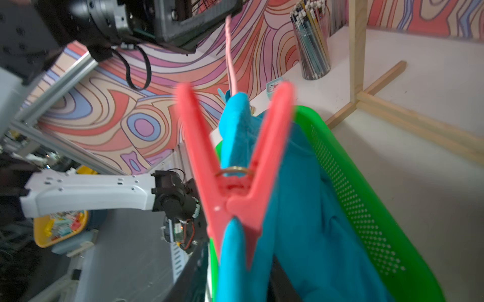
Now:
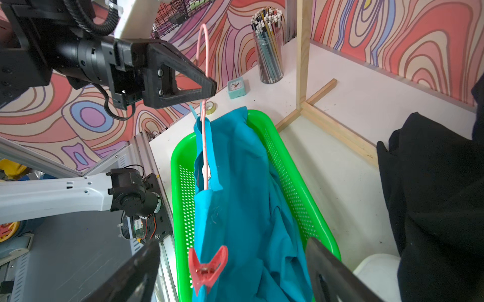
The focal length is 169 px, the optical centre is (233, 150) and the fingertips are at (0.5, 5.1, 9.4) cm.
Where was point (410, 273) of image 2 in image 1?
out of view
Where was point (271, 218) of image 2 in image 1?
[324, 230]
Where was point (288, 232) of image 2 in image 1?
[351, 251]
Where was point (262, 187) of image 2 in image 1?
[311, 193]
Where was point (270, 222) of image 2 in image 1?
[324, 235]
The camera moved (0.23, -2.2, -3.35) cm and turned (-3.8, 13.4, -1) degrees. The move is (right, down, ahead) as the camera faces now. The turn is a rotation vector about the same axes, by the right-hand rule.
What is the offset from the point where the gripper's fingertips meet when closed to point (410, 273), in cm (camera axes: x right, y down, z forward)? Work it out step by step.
In image 1: out of view, so can't triangulate
Depth ≈ 19.2 cm
Right of the camera ≈ 20.1 cm
Down from the camera ≈ 13.0 cm
Offset = (right, down, depth) - fingertips = (20.1, 13.0, 19.2) - (0.5, 5.1, 9.4) = (19.6, 7.9, 9.8) cm
If I closed now, would that point be between the fingertips? no
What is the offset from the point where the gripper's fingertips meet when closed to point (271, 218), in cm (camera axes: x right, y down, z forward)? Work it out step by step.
In image 1: (324, 230)
Lens distortion: small
Without the rotation = (324, 230) rotated by (3.8, -13.4, 1) degrees = (275, 212)
Shift in y = 212 - 218 = -6 px, too small to triangulate
Depth ≈ 32.4 cm
Right of the camera ≈ 7.1 cm
Down from the camera ≈ 12.0 cm
Offset = (right, down, depth) - fingertips = (7.1, 12.0, 32.4) - (0.5, 5.1, 9.4) = (6.6, 6.9, 23.0) cm
If I closed now, would that point be between the fingertips? no
